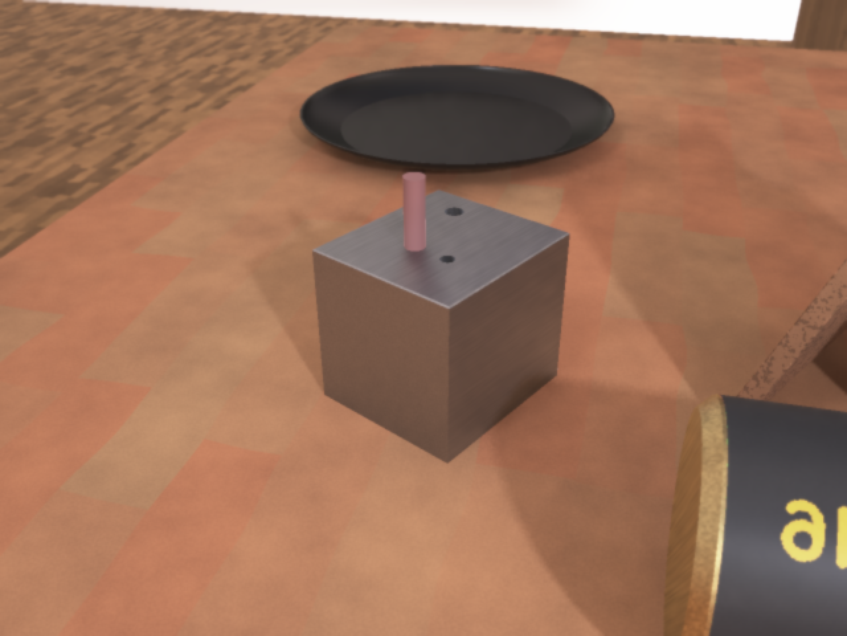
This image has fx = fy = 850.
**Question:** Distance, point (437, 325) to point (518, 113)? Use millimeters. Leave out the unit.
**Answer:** 383

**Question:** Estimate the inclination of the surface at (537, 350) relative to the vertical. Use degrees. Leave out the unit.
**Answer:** 0

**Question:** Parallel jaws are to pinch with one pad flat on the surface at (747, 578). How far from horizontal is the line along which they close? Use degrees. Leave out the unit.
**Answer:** 31

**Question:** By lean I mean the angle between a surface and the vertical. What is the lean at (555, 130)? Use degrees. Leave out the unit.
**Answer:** 90

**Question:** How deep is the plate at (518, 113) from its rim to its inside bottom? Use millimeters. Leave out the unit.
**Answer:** 14

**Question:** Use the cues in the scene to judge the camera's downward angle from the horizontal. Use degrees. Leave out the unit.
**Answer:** 32

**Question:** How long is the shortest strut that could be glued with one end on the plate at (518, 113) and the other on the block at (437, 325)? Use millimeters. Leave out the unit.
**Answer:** 147

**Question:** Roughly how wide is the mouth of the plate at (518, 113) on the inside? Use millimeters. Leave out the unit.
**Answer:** 213

